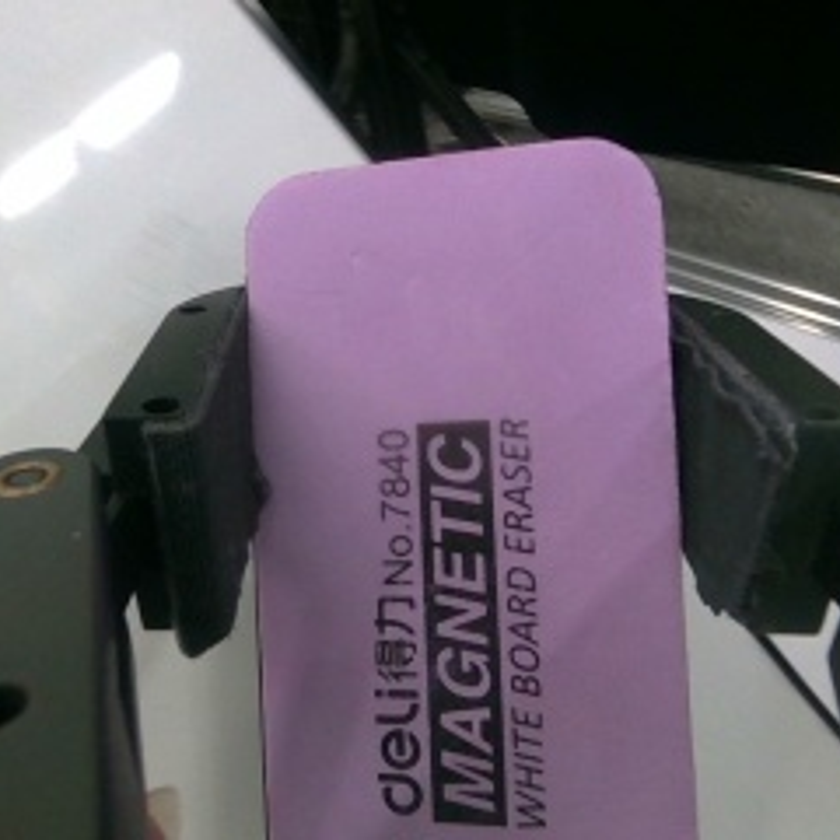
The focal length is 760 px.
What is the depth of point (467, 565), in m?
0.097
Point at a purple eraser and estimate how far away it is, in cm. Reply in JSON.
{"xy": [467, 551], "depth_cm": 9.7}
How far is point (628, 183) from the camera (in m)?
0.093
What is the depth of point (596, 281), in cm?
9.4
